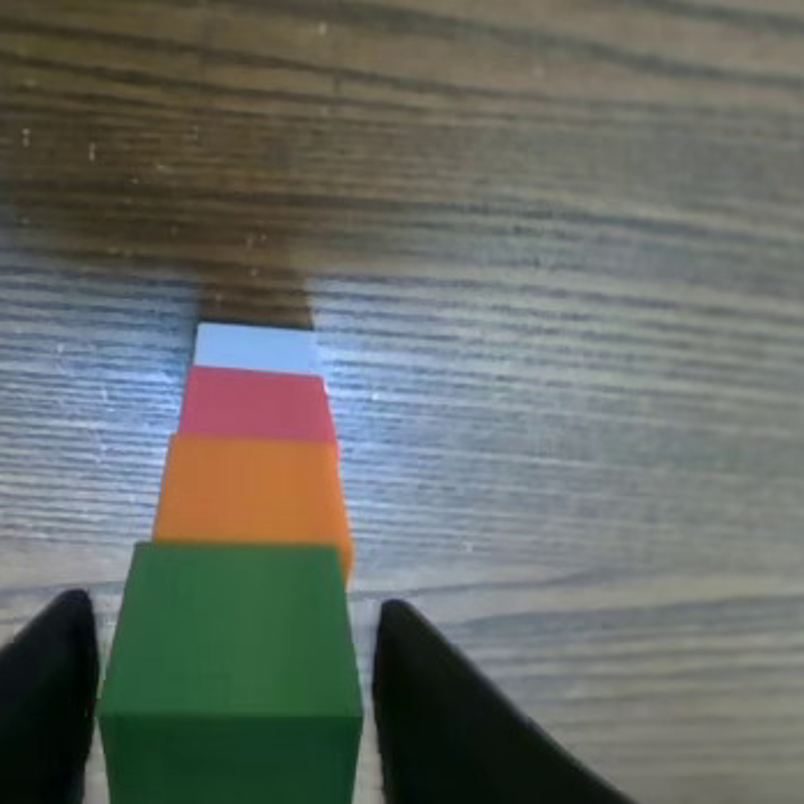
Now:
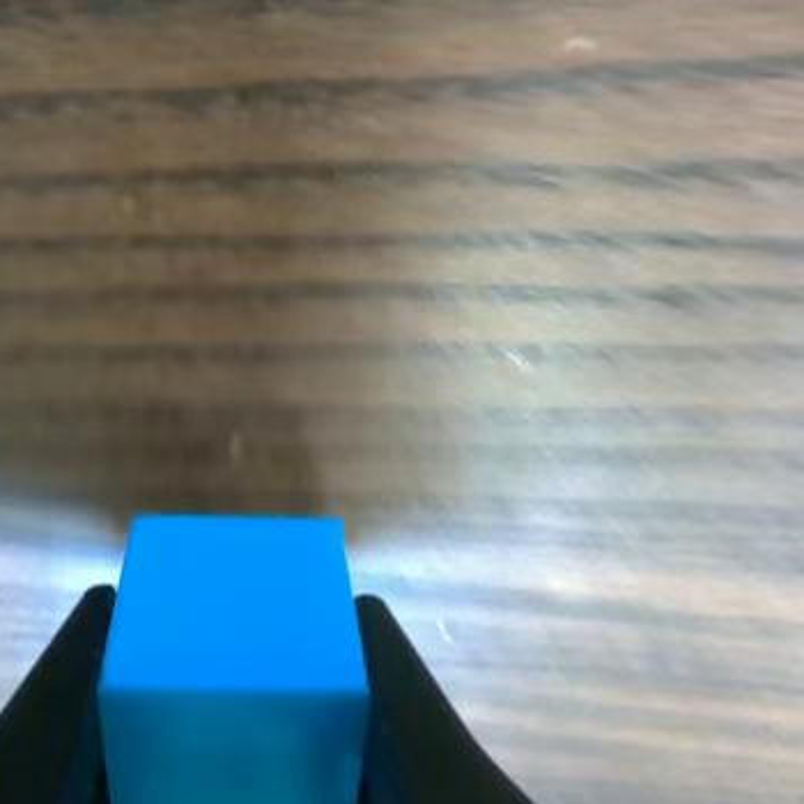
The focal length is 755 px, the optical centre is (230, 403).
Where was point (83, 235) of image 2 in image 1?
out of view
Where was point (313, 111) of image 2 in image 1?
out of view
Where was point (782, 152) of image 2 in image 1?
out of view
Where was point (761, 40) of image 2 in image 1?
out of view
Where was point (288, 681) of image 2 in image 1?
moved
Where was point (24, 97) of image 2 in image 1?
out of view
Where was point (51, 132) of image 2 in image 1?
out of view
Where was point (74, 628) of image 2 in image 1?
on the gripper
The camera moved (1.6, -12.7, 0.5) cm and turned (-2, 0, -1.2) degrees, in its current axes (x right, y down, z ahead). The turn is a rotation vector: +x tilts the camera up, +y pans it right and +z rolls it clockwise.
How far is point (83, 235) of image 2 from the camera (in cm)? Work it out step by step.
Match in image 1: out of view, so can't triangulate
Estimated depth ~ 8.9 cm
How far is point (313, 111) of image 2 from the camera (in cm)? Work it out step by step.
Match in image 1: out of view, so can't triangulate
Estimated depth ~ 8.2 cm
